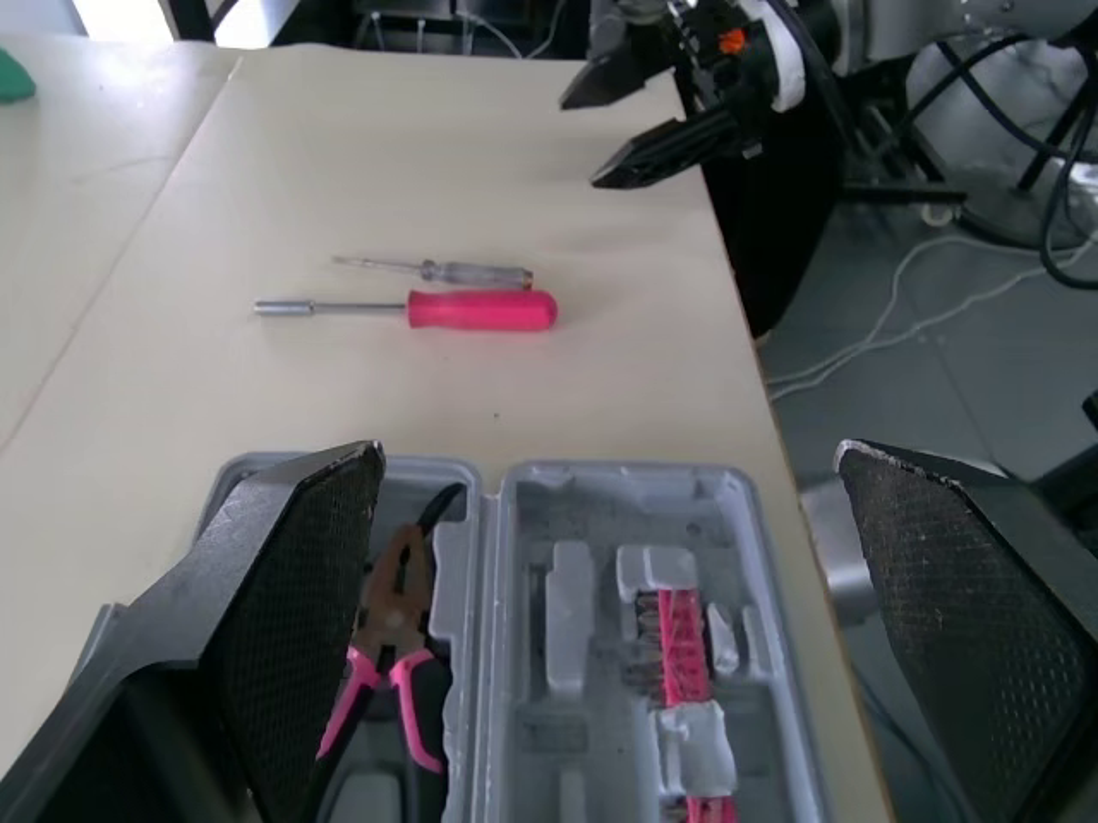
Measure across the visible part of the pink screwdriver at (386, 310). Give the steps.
Real size ≈ 17.2 cm
Edges: (254, 310), (556, 310)
Apparent size = 556 − 254 = 302 px
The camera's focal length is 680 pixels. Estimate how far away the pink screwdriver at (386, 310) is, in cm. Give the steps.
Distance = focal length × real size ÷ apparent size = 680 × 17.2 ÷ 302 = 38.7 cm
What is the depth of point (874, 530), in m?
0.091
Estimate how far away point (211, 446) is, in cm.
33.2
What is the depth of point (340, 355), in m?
0.373
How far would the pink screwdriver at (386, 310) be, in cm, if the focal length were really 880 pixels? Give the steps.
Distance = focal length × real size ÷ apparent size = 880 × 17.2 ÷ 302 = 50.1 cm
